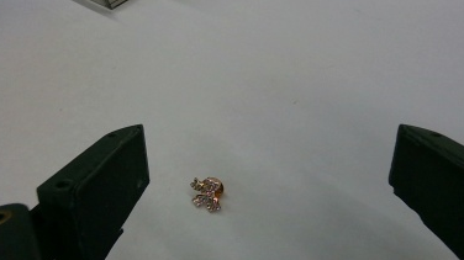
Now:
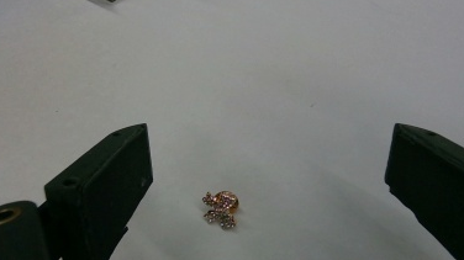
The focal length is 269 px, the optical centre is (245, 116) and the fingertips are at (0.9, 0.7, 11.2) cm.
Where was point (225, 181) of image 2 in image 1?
[213, 171]
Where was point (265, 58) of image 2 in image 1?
[256, 62]
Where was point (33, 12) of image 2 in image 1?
[40, 21]
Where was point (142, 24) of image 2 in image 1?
[140, 30]
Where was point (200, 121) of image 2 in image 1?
[192, 118]
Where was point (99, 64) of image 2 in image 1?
[100, 67]
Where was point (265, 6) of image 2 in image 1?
[257, 14]
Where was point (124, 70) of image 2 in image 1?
[123, 73]
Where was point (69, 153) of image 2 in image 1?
[72, 147]
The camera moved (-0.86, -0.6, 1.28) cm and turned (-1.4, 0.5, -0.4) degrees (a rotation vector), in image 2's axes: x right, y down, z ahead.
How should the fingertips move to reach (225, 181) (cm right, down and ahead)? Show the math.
Match in image 1: (213, 171)
Lens distortion: small
Without the rotation = (213, 171) rotated by (1.4, -0.5, 0.4) degrees = (210, 164)
Shift in y = 164 - 181 = -17 px
Pixels from centre = 164 - 116 = 48 px
Depth = (focal length * move down - pixels from centre * move ahead) / shift = (269 * (-0.6) - 48 * 1.28) / (-17) = (-161.4 - 61.44) / (-17) = -222.84 / (-17) = 13.1 cm
Right of the camera = (x - centre x) * depth / focal length = (225 - 245) * 13.1 / 269 = -1.0 cm
Down from the camera = (y - centre y) * depth / focal length = (181 - 116) * 13.1 / 269 = 3.2 cm
Offset = (right, down, depth) - fingertips = (-1.0, 3.2, 13.1) - (0.9, 0.7, 11.2) = (-1.9, 2.5, 1.9) cm
Would closing now pinch that exact spot? no
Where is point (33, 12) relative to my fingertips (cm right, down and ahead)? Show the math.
Match in image 1: (40, 21)
Lens distortion: small
Without the rotation = (40, 21) rotated by (1.4, -0.5, 0.4) degrees = (35, 11)
Shift in x = 35 - 33 = 2 px, too small to triangulate
Depth by eye ~ 20.7 cm
Right of the camera = (x - centre x) * depth / focal length = (33 - 245) * 20.7 / 269 = -16.3 cm
Down from the camera = (y - centre y) * depth / focal length = (12 - 116) * 20.7 / 269 = -8.0 cm
Offset = (right, down, depth) - fingertips = (-16.3, -8.0, 20.7) - (0.9, 0.7, 11.2) = (-17.2, -8.7, 9.5) cm
Would closing now pinch that exact spot? no
